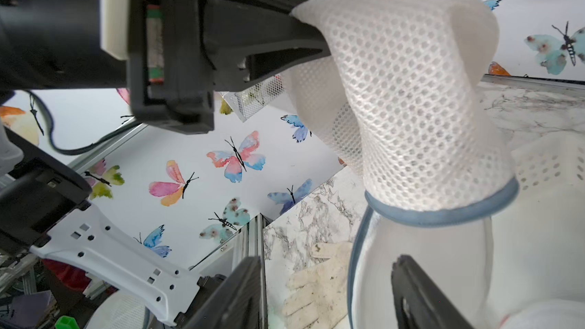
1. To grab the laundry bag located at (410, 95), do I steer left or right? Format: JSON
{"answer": "right"}
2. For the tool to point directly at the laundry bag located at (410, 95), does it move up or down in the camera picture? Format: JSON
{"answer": "up"}
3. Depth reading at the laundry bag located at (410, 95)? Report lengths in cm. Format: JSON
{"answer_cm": 8.5}
